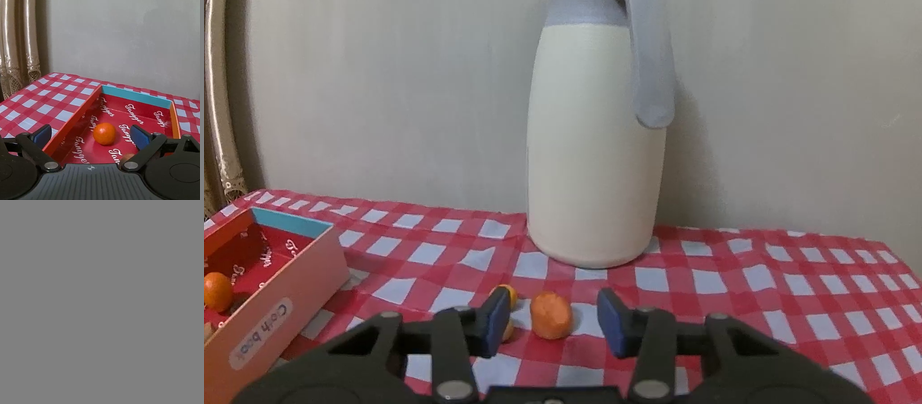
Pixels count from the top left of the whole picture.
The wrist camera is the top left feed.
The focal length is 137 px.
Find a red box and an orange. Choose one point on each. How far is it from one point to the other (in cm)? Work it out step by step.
Red box: at (73, 122), depth ≈ 21.1 cm
Orange: at (104, 133), depth ≈ 21.2 cm
Gap across the image ≈ 5.3 cm
Depth gap = 21.2 - 21.1 = 0.1 cm
Straight-line distance = √(gap across the image² + depth gap²) = √(5.3² + 0.1²) = 5.3 cm
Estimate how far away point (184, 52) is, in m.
0.370
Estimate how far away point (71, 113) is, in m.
0.308
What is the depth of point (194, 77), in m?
0.386
